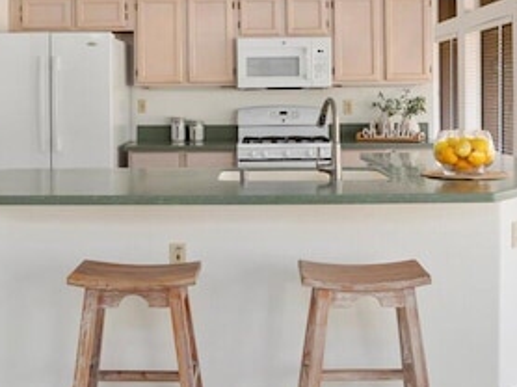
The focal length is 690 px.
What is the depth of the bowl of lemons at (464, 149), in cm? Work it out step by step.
Edges: (432, 151), (496, 151)
Physical size ≈ 26.2 cm
Size in pixels = 496 - 432 = 64 px
Distance from the camera = focal length * physical size / size in pixels = 690 * 26.2 / 64 = 282.5 cm
